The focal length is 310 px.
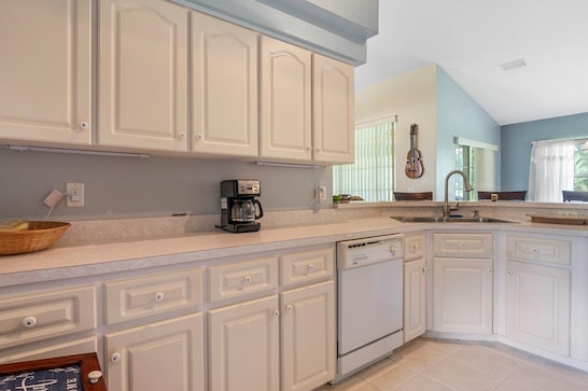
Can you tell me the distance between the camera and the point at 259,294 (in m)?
1.49

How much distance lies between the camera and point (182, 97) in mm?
1589

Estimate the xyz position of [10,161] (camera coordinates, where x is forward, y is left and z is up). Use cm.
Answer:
(136, 130, 16)

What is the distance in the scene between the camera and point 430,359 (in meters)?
2.22

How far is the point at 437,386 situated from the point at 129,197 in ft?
6.88

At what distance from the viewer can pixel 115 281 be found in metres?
1.10

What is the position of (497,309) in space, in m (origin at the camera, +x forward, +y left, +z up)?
(2.39, -1.47, -0.83)

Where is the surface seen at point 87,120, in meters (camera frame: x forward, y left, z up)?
(1.32, 0.91, 0.33)

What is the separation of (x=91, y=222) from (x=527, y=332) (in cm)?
286

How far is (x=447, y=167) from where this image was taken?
5230 millimetres

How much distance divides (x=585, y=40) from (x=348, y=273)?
14.7 ft

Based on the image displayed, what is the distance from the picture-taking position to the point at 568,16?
12.0 ft

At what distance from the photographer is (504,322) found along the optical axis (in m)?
2.38

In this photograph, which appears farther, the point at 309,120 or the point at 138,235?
the point at 309,120

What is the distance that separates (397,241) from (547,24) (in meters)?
3.58

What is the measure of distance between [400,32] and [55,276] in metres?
4.77

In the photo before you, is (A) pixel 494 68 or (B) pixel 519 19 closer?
(B) pixel 519 19

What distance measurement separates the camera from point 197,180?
1932 millimetres

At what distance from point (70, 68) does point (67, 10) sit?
0.24m

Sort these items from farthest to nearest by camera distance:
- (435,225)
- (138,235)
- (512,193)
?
(512,193) > (435,225) > (138,235)

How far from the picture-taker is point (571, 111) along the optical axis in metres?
6.22

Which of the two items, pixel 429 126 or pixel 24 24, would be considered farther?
pixel 429 126

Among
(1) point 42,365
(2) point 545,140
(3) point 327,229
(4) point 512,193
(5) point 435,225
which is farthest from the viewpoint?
(2) point 545,140
